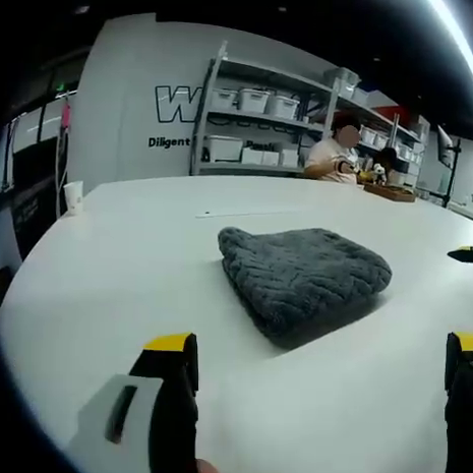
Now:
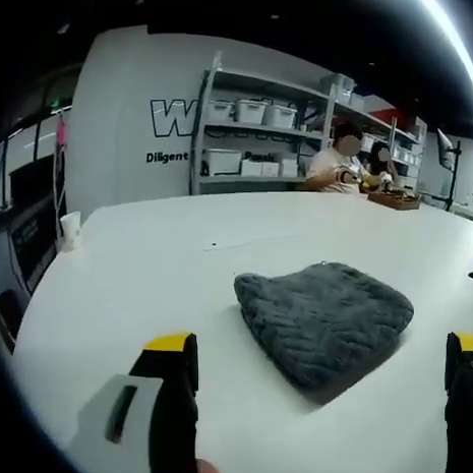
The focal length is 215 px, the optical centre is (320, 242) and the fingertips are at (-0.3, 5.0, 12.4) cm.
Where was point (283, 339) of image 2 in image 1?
[254, 279]
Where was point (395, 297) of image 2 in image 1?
[372, 257]
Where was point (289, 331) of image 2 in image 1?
[262, 272]
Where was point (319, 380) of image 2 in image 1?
[286, 319]
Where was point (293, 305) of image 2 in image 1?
[271, 255]
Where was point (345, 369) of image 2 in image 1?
[314, 312]
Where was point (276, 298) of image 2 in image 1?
[255, 249]
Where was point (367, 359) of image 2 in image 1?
[340, 308]
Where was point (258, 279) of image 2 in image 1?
[241, 232]
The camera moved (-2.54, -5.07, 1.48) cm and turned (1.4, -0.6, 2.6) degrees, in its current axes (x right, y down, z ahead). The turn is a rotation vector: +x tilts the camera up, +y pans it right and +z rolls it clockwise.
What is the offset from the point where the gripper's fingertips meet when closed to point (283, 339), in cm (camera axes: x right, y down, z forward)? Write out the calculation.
Match in image 1: (254, 279)
Lens distortion: too large to triangulate
Depth ≈ 19.7 cm
Right of the camera ≈ -3.7 cm
Down from the camera ≈ 9.7 cm
Offset = (right, down, depth) - fingertips = (-3.7, 9.7, 19.7) - (-0.3, 5.0, 12.4) = (-3.4, 4.7, 7.3) cm
Is that point where the fingertips would close? no
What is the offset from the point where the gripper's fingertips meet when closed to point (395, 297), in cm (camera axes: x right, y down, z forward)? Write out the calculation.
Match in image 1: (372, 257)
Lens distortion: too large to triangulate
Depth ≈ 27.4 cm
Right of the camera ≈ 10.2 cm
Down from the camera ≈ 7.6 cm
Offset = (right, down, depth) - fingertips = (10.2, 7.6, 27.4) - (-0.3, 5.0, 12.4) = (10.5, 2.6, 15.0) cm
Is that point where the fingertips would close? no
